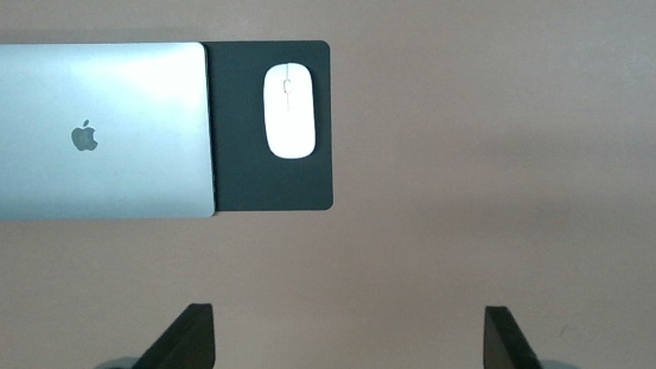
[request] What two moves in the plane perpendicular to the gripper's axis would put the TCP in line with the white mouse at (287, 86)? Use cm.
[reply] Left 9.7 cm, up 11.1 cm.
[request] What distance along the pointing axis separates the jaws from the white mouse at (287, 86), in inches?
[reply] 15.4 in.
